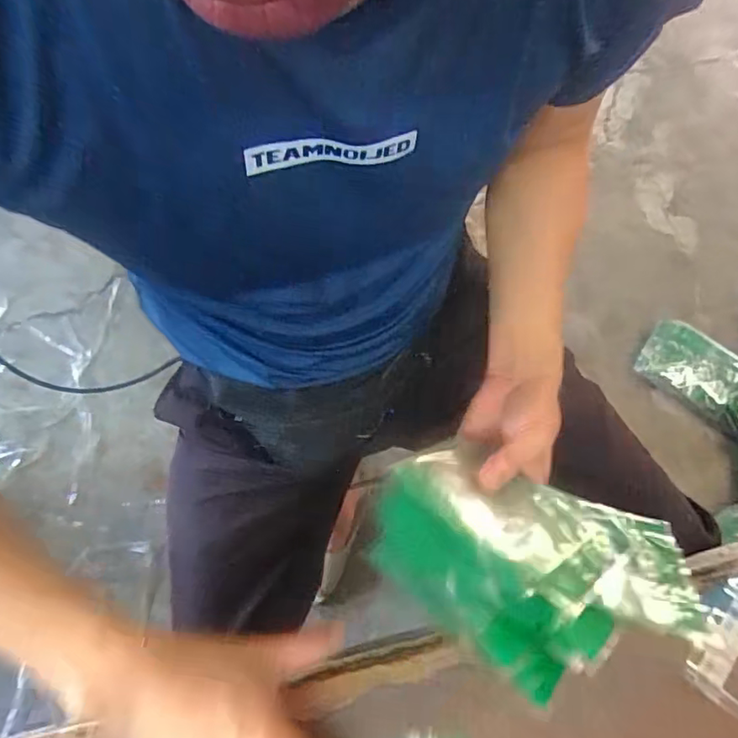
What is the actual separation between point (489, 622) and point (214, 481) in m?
0.368

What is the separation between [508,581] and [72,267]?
3.987 ft

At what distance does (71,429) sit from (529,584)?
41.52 inches

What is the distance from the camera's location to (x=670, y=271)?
140.4 centimetres

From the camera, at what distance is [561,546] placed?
0.365 m

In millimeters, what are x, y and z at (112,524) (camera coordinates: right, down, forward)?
(-496, 299, 1068)

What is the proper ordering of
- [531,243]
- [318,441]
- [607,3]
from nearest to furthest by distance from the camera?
1. [607,3]
2. [531,243]
3. [318,441]

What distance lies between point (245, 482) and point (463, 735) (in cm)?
32.6

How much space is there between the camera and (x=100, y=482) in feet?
3.568

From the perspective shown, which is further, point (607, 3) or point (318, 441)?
point (318, 441)

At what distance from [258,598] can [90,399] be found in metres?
0.716

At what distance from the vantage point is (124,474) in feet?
3.620

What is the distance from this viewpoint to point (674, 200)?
4.420 feet

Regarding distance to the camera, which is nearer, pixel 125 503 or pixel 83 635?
pixel 83 635

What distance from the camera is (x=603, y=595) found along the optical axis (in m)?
0.336

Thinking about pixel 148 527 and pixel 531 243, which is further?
pixel 148 527

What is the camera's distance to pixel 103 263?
1.254 m

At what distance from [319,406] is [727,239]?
131.9cm

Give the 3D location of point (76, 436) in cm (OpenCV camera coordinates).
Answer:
(-59.0, 13.6, 111.4)

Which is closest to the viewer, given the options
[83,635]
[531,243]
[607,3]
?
[83,635]

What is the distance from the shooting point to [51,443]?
43.50 inches

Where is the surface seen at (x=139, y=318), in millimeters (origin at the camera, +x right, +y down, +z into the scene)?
(-513, -113, 1233)

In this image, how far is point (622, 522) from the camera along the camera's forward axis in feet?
1.374
